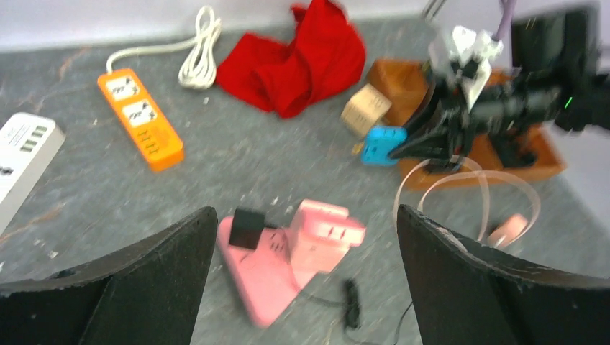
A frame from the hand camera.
Operator: how far to the adapter at [32, 136] from the fingertips
(A) 0.408 m (B) 0.287 m (C) 0.580 m (D) 0.823 m
Robot: (A)
Operator: How far forward, along the gripper's axis, is the plug at [384, 138] from the tips of the jaws?
(A) 0.139 m (B) 0.214 m
Robot: (B)
Operator: The plug at [384, 138] sideways from the fingers: how far?
(A) 0.101 m left (B) 0.101 m right
Robot: (B)
Operator: In a straight line, how far is the pink plastic socket block at [270, 284] from the fingertips?
(A) 0.660 m (B) 0.335 m (C) 0.238 m (D) 0.470 m
Robot: (C)
